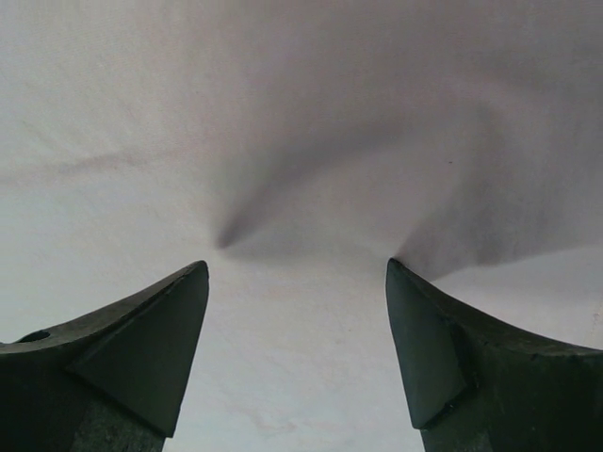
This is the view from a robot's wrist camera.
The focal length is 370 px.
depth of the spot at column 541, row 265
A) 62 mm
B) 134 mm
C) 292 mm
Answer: B
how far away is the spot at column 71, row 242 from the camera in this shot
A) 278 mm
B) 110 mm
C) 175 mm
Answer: C
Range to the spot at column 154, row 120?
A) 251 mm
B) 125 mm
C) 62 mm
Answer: B
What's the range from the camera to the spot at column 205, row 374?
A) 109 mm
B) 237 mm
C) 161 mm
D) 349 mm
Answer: B
